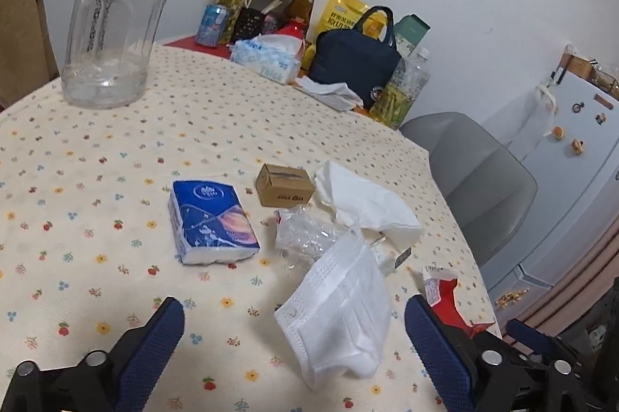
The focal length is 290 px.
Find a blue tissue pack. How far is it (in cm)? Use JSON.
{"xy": [211, 225], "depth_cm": 18.8}
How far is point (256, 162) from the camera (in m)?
0.309
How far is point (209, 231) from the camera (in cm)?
18.3
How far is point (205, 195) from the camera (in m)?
0.210
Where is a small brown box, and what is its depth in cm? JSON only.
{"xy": [281, 187], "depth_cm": 25.1}
